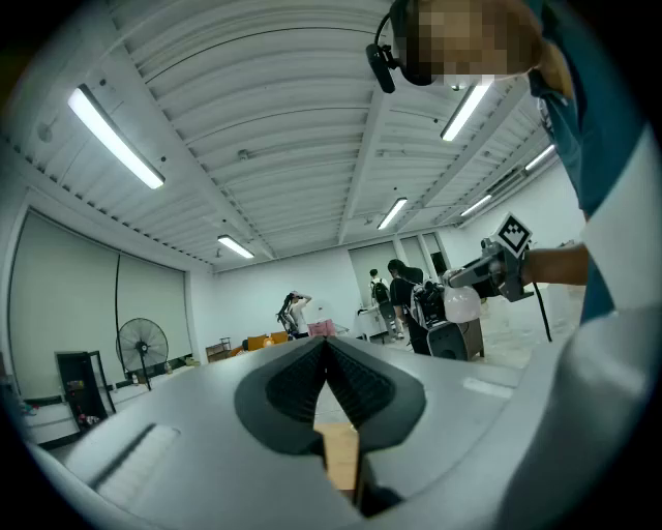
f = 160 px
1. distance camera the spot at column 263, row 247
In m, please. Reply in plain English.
Along the camera's viewing axis, the spot at column 263, row 247 is 3.414 meters out.
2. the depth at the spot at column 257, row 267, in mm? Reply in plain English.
The spot at column 257, row 267 has a depth from the camera of 4282 millimeters.
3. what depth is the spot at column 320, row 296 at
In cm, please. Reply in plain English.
The distance between the lens and the spot at column 320, row 296 is 419.2 centimeters.
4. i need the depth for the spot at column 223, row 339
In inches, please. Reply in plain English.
Along the camera's viewing axis, the spot at column 223, row 339 is 141.6 inches out.
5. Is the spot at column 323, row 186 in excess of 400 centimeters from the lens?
Nope
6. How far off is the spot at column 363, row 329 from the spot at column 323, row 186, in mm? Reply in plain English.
From the spot at column 323, row 186 to the spot at column 363, row 329 it is 3313 millimeters.
